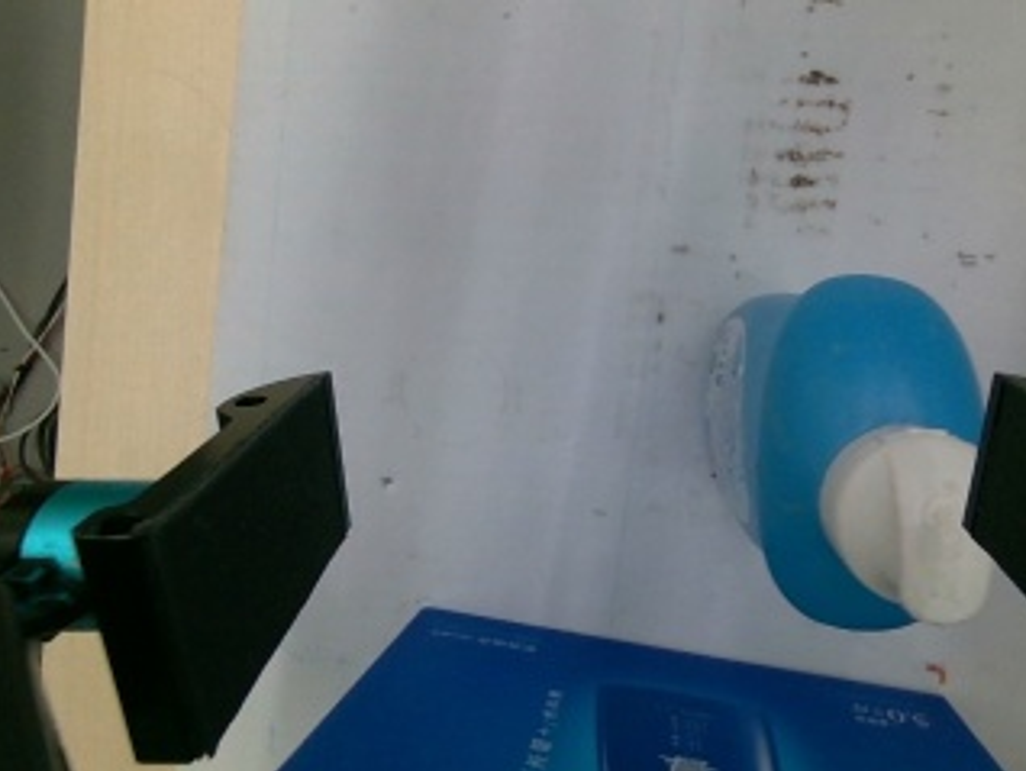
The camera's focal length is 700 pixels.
[request] Which is nearer in depth, the white cap or the box?
[reply] The white cap.
[request] Estimate the physical length of the white cap from the picture.
[reply] 0.035 m.
[request] I'd like to know the width of the white cap.
[reply] 0.023 m.
